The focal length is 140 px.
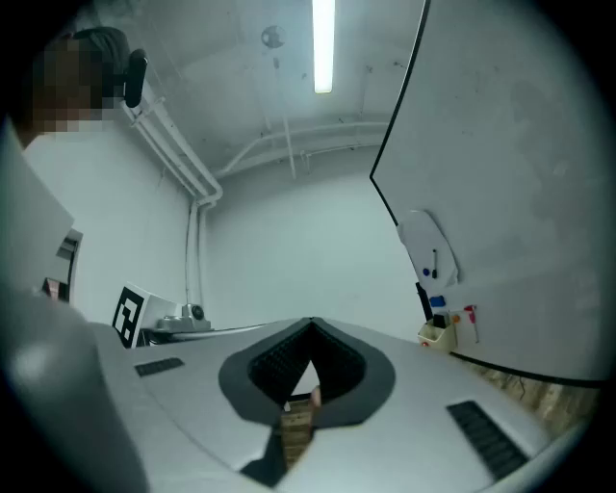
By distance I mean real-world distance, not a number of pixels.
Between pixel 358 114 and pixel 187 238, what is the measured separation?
306.3 cm

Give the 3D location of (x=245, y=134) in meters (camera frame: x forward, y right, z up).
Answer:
(1.735, -0.940, 1.644)

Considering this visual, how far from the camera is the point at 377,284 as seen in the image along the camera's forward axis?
5.422 ft

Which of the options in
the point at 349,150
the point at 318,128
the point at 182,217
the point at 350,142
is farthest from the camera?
the point at 349,150

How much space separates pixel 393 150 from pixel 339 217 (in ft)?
4.889

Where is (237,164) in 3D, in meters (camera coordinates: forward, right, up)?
(1.977, -1.140, 1.285)

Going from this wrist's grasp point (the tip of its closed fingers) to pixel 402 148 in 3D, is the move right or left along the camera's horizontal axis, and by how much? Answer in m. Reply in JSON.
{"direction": "right", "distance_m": 0.344}

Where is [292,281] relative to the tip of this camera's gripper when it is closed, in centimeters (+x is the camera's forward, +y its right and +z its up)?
(159.8, -20.4, -37.7)

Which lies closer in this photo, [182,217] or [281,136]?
[182,217]

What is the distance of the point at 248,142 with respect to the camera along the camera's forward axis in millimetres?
1860

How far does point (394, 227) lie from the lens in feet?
6.157

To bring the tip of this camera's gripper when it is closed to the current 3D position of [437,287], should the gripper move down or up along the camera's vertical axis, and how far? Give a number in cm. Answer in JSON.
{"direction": "down", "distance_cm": 10.2}

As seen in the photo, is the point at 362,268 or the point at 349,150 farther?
the point at 349,150

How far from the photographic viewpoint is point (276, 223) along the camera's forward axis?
6.410 feet

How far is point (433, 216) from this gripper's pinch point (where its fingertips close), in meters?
0.523

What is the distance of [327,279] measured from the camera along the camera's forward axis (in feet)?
5.571

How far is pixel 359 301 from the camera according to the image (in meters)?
1.601

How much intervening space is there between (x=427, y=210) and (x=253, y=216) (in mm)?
2033

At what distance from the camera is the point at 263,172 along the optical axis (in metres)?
2.275

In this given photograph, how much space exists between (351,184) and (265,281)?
1.893 meters

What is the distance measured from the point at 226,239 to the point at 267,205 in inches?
29.97

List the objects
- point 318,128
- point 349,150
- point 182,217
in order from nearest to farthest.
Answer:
1. point 182,217
2. point 318,128
3. point 349,150

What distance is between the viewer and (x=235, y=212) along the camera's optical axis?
2.045 m

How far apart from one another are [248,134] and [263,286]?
7.134ft

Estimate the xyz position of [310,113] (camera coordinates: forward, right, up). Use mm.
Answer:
(1672, 10, 1918)

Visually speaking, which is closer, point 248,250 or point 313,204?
point 248,250

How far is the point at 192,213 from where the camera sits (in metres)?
1.578
